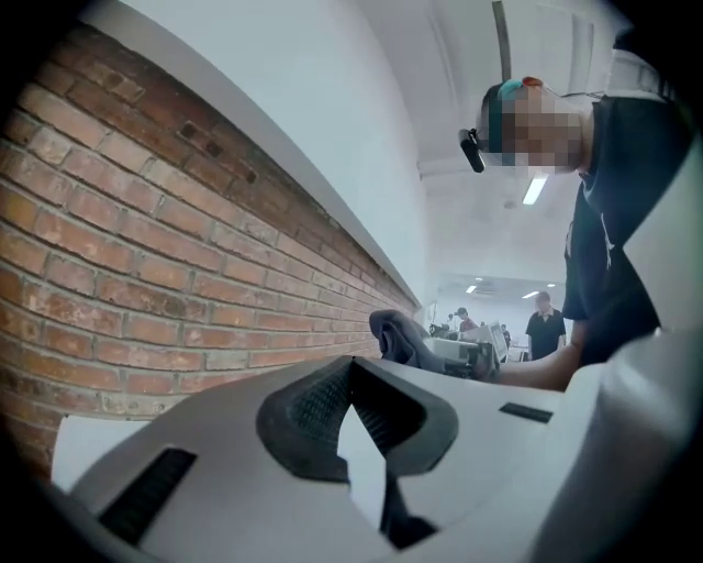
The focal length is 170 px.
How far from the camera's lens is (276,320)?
1.577 feet

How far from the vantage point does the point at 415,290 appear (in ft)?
6.067

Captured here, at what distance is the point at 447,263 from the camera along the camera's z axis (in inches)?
120.82

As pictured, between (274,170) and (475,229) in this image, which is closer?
(274,170)

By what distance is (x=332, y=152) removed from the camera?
416 millimetres

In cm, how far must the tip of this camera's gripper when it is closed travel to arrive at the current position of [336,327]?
68.8

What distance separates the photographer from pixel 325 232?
0.646 m

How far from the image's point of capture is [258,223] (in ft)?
1.330

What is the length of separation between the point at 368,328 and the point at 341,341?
0.337 metres

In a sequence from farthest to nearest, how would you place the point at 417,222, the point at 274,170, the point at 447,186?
the point at 447,186
the point at 417,222
the point at 274,170

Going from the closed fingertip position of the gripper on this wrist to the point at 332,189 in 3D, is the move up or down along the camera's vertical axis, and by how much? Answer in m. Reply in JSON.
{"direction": "up", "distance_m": 0.309}

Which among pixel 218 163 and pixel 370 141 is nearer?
pixel 218 163

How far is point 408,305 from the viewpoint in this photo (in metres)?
2.246

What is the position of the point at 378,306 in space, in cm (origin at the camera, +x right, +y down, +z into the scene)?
(22.2, 21.5, 122.8)

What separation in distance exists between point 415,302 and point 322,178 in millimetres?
2454

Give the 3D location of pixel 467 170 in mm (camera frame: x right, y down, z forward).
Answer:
(1389, -1247, 1518)

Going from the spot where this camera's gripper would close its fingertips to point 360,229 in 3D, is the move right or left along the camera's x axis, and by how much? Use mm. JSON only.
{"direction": "right", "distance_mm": 41}

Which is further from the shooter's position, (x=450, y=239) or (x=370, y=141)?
(x=450, y=239)

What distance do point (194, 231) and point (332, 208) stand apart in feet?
1.354

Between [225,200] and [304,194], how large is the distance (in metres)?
0.269

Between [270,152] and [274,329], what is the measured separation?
1.618ft

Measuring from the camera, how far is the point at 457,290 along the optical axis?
3510mm

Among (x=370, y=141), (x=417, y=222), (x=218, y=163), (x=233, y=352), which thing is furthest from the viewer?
(x=417, y=222)

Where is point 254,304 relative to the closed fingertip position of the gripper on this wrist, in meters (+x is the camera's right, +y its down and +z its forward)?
(-0.263, 0.019, 0.306)

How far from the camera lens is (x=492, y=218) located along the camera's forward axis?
2.416 metres

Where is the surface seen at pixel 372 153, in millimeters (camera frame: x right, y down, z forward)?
(109, -557, 646)

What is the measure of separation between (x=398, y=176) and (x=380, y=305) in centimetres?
93.9
